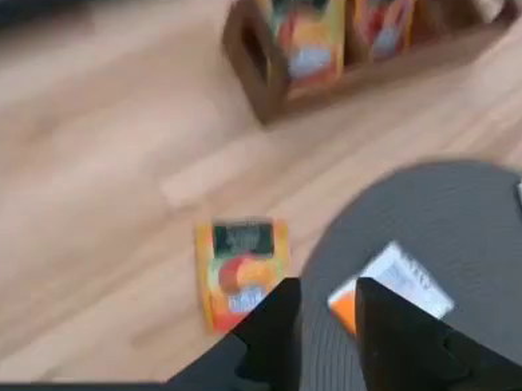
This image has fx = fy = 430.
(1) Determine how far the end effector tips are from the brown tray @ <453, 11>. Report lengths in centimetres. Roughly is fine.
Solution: Approximately 40 centimetres.
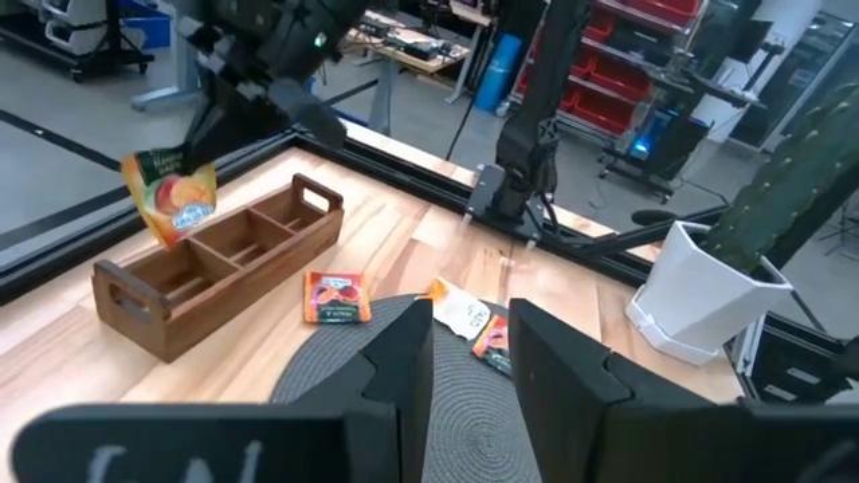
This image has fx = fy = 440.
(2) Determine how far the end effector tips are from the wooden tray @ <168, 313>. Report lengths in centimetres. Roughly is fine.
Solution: Approximately 30 centimetres.
